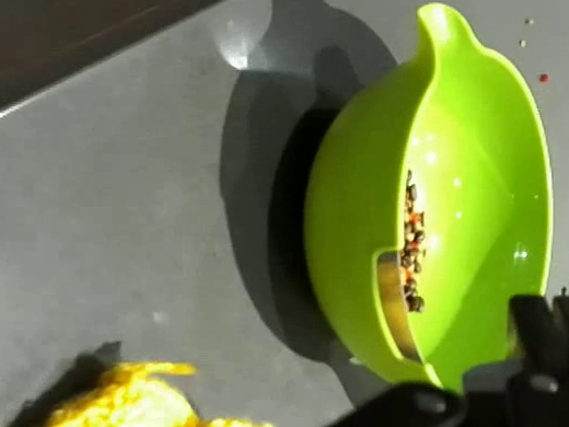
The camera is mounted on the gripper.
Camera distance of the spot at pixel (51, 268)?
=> 12.6 in
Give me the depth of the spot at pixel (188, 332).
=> 14.7 in
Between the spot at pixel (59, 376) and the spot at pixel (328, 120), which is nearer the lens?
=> the spot at pixel (59, 376)
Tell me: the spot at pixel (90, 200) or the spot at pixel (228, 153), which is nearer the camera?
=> the spot at pixel (90, 200)
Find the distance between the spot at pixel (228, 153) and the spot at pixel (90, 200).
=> 3.2 in
